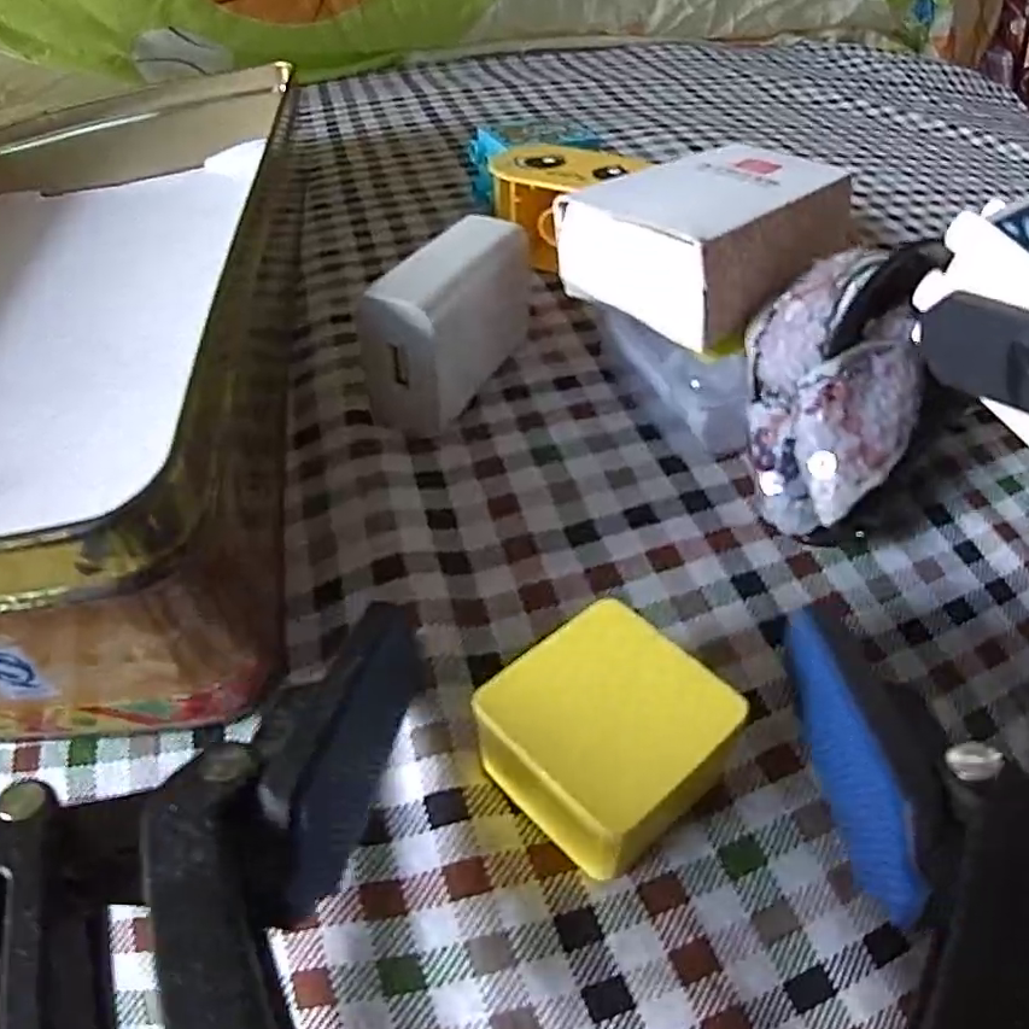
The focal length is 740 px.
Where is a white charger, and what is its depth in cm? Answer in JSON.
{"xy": [451, 329], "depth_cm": 15.8}
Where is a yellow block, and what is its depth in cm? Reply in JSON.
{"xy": [608, 715], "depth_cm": 9.5}
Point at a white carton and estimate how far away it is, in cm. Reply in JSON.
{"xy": [717, 245], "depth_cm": 14.7}
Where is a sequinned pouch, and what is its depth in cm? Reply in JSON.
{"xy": [837, 402], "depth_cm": 13.1}
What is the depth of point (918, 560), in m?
0.149
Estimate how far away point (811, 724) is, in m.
0.102
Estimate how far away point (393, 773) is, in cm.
10.8
